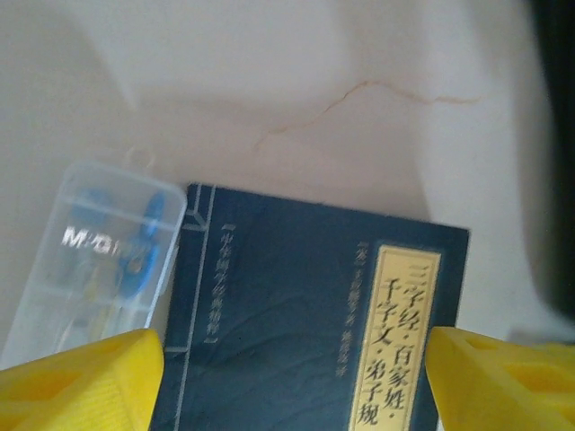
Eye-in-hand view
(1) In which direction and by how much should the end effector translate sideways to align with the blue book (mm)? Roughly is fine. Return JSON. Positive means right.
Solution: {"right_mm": 6}
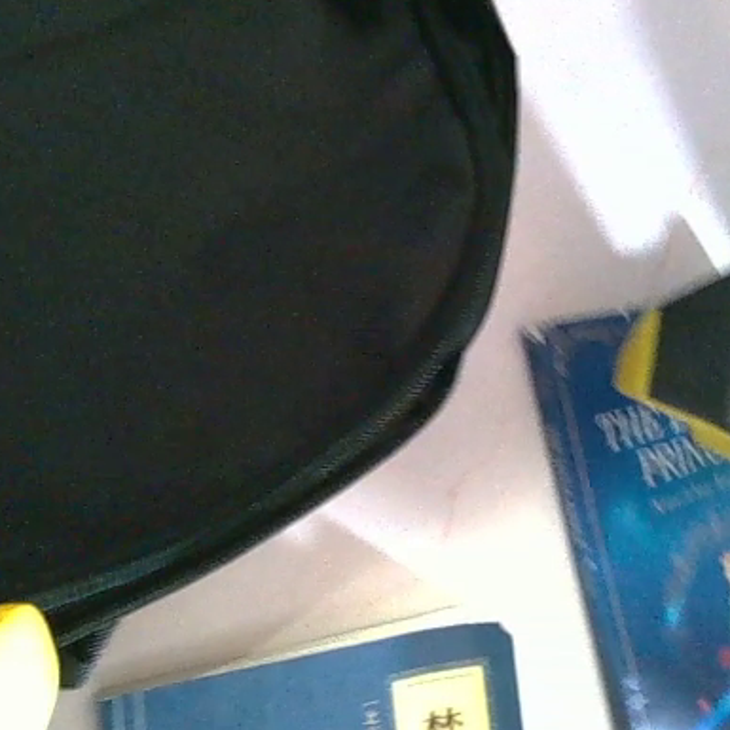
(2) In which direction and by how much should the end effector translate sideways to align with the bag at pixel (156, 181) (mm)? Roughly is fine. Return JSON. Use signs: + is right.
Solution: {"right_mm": -72}
